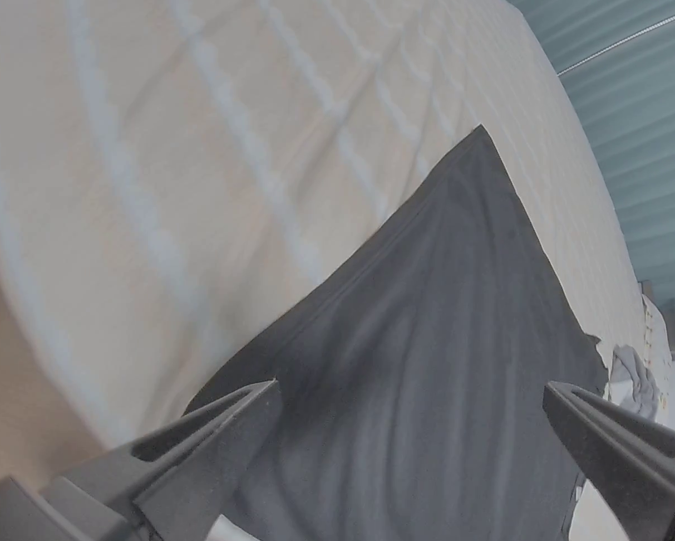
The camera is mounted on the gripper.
depth at the spot at pixel (382, 386) (millimetres): 186
sensor-to-spot at pixel (197, 388) distance (millimetres): 147
depth to the spot at pixel (446, 330) (millimetres): 222
3D distance between the spot at pixel (382, 386) and the spot at pixel (452, 13) (millimetres): 590
the spot at pixel (446, 330) to the spot at pixel (197, 388) straight line (millimetres): 180
depth to the spot at pixel (347, 369) (millimetres): 176
depth of the spot at pixel (452, 13) (millimetres): 368
the spot at pixel (440, 267) depth estimate (millimetres): 228
